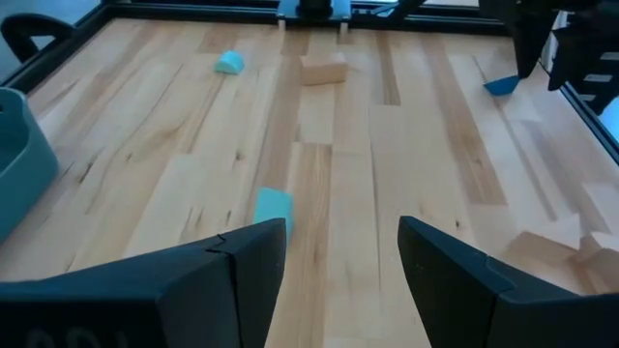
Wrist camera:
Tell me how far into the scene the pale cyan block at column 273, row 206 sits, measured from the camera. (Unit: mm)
264 millimetres
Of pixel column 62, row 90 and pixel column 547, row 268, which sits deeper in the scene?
pixel column 62, row 90
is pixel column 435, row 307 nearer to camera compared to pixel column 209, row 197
yes
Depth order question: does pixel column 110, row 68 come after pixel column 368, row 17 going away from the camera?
no
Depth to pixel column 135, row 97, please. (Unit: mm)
410 millimetres
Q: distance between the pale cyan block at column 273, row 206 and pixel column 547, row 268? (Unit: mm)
242 millimetres
